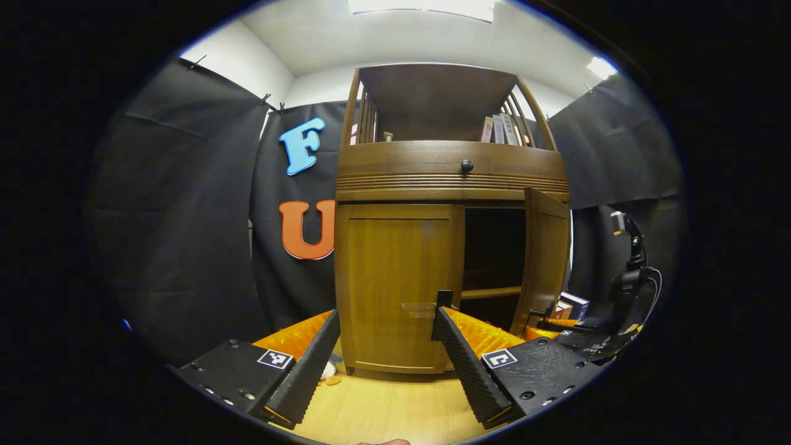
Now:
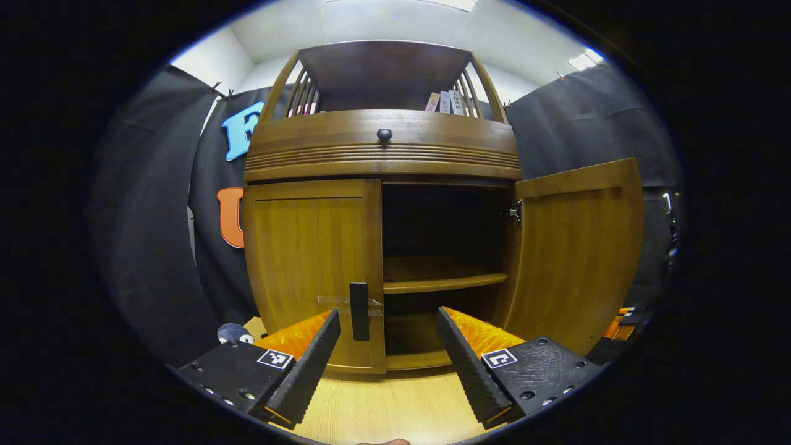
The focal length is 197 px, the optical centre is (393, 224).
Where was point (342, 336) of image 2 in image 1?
[417, 340]
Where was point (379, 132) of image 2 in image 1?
[462, 164]
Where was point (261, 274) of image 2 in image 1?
[348, 284]
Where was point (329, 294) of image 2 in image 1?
[413, 301]
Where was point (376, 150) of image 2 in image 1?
[459, 179]
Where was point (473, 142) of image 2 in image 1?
[534, 171]
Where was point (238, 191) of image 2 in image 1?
[302, 206]
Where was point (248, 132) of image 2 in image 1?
[309, 148]
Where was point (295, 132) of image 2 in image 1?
[383, 158]
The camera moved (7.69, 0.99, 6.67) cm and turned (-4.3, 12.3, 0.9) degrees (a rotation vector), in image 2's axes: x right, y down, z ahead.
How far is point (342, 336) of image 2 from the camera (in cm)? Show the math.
Same point in image 1: (417, 340)
Lens distortion: too large to triangulate
Estimated depth: about 33.1 cm
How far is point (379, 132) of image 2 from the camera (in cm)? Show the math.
Same point in image 1: (462, 164)
Lens distortion: too large to triangulate
Estimated depth: about 29.3 cm
